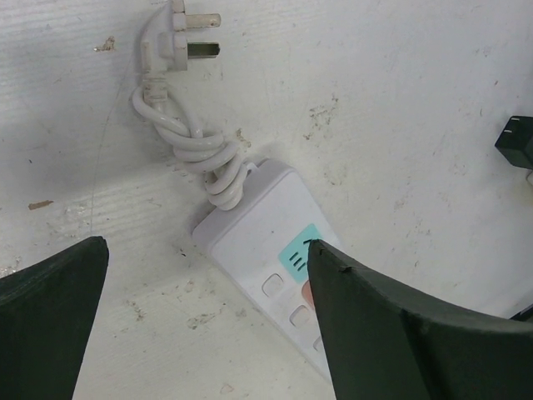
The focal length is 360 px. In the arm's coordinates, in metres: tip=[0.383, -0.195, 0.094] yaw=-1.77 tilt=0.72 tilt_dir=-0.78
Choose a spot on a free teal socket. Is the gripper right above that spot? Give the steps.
Free teal socket: at (295, 253)
Going straight down, the gripper lands at: (152, 193)
Offset right in the picture ≈ 0.090 m
Offset up in the picture ≈ -0.045 m
Picture right, in the arm's axes = (cos(yaw), sin(yaw)) = (cos(-1.77), sin(-1.77)) = (-0.198, -0.980)
Picture up, in the arm's axes = (-sin(yaw), cos(yaw)) = (0.980, -0.198)
Move = offset right · picture right + offset up · picture up = 0.090 · (-0.198, -0.980) + (-0.045) · (0.980, -0.198) = (-0.062, -0.079) m
Goal = tip + move = (0.383, -0.195) + (-0.062, -0.079) = (0.321, -0.274) m
Distance to move = √((-0.062)² + (-0.079)²) = 0.100 m
Lined up (within 0.02 m)? 0.100 ≥ 0.02, so no
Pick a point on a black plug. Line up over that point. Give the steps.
Black plug: at (525, 143)
Going straight down, the gripper lands at: (152, 193)
Offset right in the picture ≈ 0.356 m
Offset up in the picture ≈ 0.016 m
Picture right, in the arm's axes = (cos(yaw), sin(yaw)) = (cos(-1.77), sin(-1.77)) = (-0.198, -0.980)
Picture up, in the arm's axes = (-sin(yaw), cos(yaw)) = (0.980, -0.198)
Move = offset right · picture right + offset up · picture up = 0.356 · (-0.198, -0.980) + 0.016 · (0.980, -0.198) = (-0.055, -0.352) m
Goal = tip + move = (0.383, -0.195) + (-0.055, -0.352) = (0.328, -0.547) m
Distance to move = √((-0.055)² + (-0.352)²) = 0.356 m
Lined up to begin with (within 0.02 m)? 0.356 ≥ 0.02, so no
